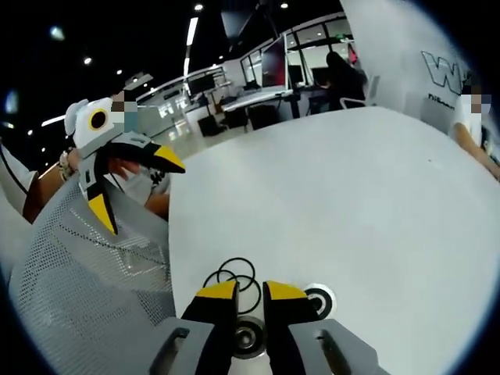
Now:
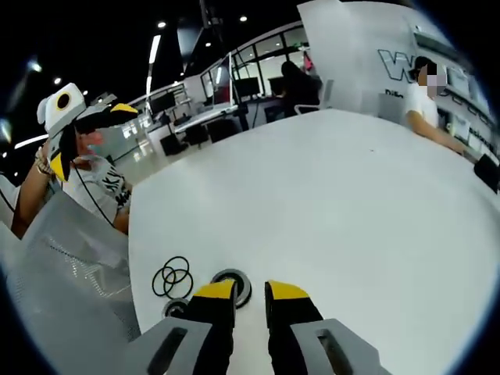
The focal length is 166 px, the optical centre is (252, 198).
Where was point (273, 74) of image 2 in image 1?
[317, 64]
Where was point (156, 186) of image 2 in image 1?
[202, 168]
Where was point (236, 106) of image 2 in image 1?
[291, 90]
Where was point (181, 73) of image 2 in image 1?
[220, 56]
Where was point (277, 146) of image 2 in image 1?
[339, 140]
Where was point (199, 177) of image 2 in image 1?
[256, 163]
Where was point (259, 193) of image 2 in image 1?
[332, 191]
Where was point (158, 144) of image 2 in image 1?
[196, 124]
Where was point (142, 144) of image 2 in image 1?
[178, 123]
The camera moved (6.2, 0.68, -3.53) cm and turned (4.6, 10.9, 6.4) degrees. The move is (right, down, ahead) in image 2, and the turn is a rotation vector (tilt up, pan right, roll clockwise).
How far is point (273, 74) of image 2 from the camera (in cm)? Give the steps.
In image 1: (317, 64)
Lens distortion: too large to triangulate
Depth by eye ≈ 290.8 cm
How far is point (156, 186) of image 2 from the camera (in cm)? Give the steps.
In image 1: (202, 168)
Lens distortion: too large to triangulate
Depth by eye ≈ 40.5 cm
